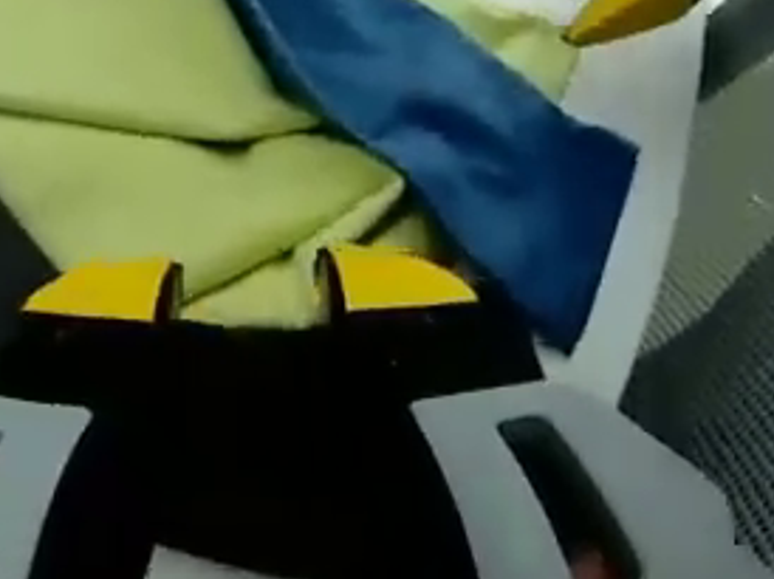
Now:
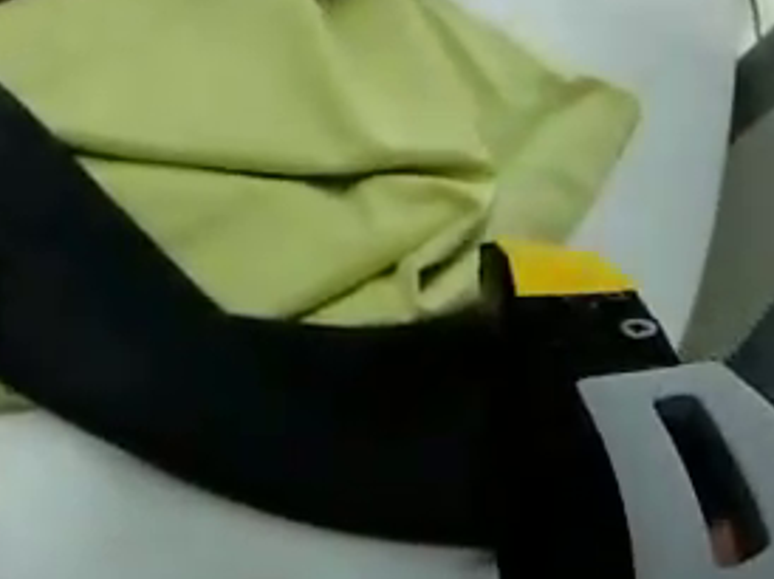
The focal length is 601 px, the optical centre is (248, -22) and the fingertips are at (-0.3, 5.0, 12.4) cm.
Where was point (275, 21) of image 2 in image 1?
out of view
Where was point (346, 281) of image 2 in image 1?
[234, 265]
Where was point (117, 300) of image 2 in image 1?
out of view
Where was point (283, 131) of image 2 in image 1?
[168, 83]
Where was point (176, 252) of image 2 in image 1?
[33, 224]
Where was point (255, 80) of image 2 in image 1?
[140, 24]
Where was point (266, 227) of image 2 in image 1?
[142, 196]
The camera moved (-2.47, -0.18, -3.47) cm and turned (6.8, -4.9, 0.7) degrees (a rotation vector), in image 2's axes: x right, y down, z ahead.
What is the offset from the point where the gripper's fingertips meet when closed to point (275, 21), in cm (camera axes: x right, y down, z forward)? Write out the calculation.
Match in image 1: out of view, so can't triangulate
Depth ≈ 29.9 cm
Right of the camera = (x - centre x) × depth / focal length = (275 - 248) × 29.9 / 601 = 1.3 cm
Down from the camera = (y - centre y) × depth / focal length = (21 - (-22)) × 29.9 / 601 = 2.1 cm
Offset = (right, down, depth) - fingertips = (1.3, 2.1, 29.9) - (-0.3, 5.0, 12.4) = (1.6, -2.9, 17.5) cm
Between the fingers? no
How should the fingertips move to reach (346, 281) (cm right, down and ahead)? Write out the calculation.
Match in image 1: (234, 265)
Lens distortion: too large to triangulate
Depth ≈ 17.9 cm
Right of the camera ≈ 3.2 cm
Down from the camera ≈ 10.0 cm
Offset = (right, down, depth) - fingertips = (3.2, 10.0, 17.9) - (-0.3, 5.0, 12.4) = (3.5, 5.0, 5.5) cm
Between the fingers? no
